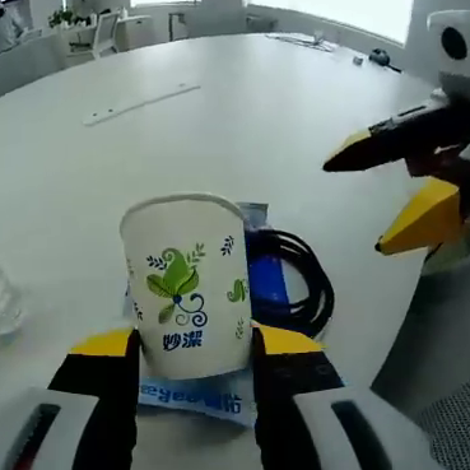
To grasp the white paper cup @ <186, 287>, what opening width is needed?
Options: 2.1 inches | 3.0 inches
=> 2.1 inches
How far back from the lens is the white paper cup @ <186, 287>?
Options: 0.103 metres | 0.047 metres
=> 0.103 metres
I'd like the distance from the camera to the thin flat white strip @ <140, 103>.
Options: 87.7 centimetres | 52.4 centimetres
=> 52.4 centimetres
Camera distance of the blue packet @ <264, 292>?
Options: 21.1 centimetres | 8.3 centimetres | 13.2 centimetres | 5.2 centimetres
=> 21.1 centimetres
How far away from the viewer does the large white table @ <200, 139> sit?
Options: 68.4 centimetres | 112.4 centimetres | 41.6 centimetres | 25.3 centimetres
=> 41.6 centimetres
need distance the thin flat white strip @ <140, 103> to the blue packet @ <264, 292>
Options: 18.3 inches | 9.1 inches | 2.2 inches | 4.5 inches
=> 18.3 inches
